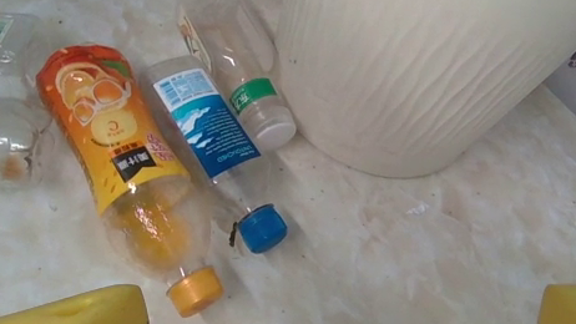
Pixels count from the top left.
Pushing it away from the image centre, which direction does the bottle @ <148, 204> go: left or right? -> left
To get the bottle @ <148, 204> out of the picture by the longest sideways route, do I slide it right or left? -> right
